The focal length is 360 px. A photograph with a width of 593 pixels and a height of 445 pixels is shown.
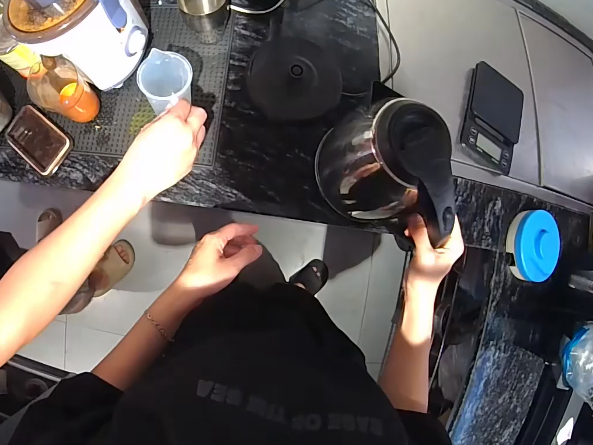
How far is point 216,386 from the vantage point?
0.810ft

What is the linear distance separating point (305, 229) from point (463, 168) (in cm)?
85.8

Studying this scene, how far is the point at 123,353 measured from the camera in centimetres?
34.5

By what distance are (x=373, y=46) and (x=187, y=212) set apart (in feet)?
3.383

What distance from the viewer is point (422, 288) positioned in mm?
425

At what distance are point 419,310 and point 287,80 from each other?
391 mm

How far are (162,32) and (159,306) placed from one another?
46.6 centimetres

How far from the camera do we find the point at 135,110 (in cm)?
52.3

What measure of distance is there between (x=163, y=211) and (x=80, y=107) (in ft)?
3.056

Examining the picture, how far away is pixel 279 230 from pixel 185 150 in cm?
102.0

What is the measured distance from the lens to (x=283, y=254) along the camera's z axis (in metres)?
1.414

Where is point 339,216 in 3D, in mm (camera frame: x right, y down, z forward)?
(67, -9, 553)

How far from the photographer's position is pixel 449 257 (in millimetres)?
416

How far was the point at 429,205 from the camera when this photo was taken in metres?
0.377

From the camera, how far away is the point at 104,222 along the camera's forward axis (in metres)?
0.331

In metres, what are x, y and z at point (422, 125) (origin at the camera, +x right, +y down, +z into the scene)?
(0.138, -0.099, 0.356)

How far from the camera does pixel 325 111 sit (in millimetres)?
565

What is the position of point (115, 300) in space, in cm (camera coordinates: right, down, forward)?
(-72.0, 32.7, 129.7)
